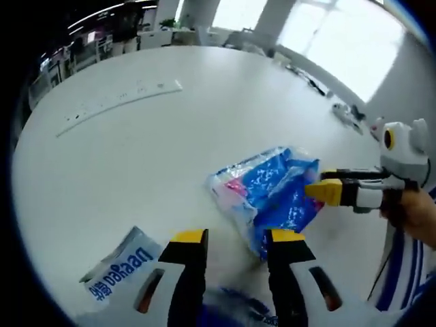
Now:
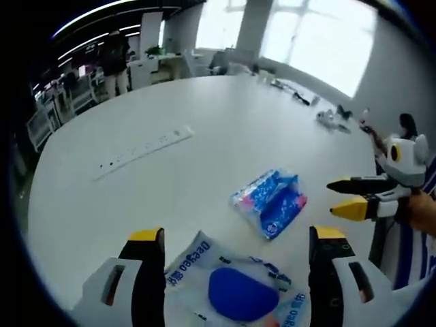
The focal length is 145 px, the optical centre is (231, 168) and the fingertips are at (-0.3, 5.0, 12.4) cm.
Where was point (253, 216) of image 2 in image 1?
[242, 216]
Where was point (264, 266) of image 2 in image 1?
[245, 303]
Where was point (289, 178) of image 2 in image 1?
[306, 162]
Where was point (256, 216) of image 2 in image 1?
[248, 216]
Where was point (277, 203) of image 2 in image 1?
[286, 198]
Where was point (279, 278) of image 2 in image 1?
[266, 321]
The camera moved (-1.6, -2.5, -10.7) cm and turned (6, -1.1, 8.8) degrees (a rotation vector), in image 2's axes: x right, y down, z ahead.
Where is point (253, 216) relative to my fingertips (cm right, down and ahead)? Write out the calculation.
Match in image 1: (242, 216)
Lens distortion: too large to triangulate
Estimated depth ≈ 22.2 cm
Right of the camera ≈ 3.4 cm
Down from the camera ≈ 7.8 cm
From the fingertips = (right, down, depth) - fingertips = (3.4, 7.8, 22.2) - (-0.3, 5.0, 12.4) = (3.7, 2.8, 9.8) cm
Between the fingers? no
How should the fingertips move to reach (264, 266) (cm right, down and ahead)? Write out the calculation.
Match in image 1: (245, 303)
Lens distortion: too large to triangulate
Estimated depth ≈ 18.5 cm
Right of the camera ≈ 5.1 cm
Down from the camera ≈ 15.4 cm
From the fingertips = (right, down, depth) - fingertips = (5.1, 15.4, 18.5) - (-0.3, 5.0, 12.4) = (5.4, 10.4, 6.1) cm
Between the fingers? no
